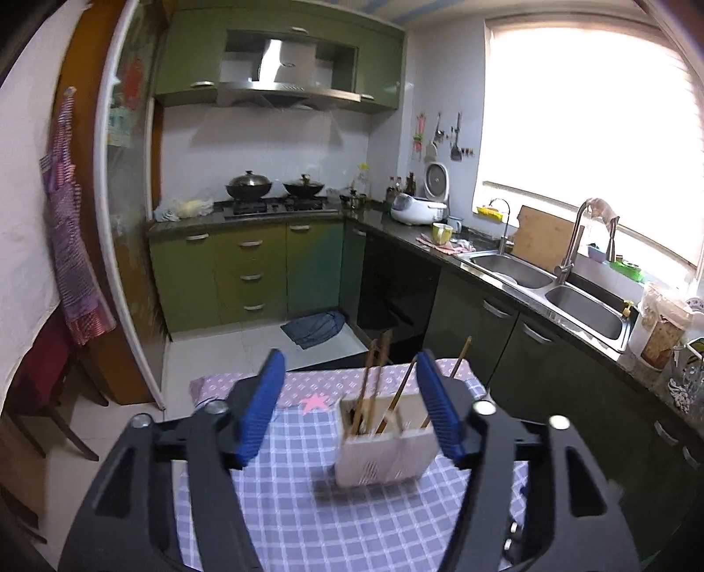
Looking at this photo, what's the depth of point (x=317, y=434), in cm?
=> 40.9 cm.
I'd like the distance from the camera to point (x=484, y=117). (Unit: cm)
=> 124.1 cm.
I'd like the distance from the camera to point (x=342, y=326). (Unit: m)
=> 1.998 m.
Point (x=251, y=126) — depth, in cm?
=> 168.1 cm.
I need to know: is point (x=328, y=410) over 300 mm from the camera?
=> Yes.
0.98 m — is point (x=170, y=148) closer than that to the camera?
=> No.
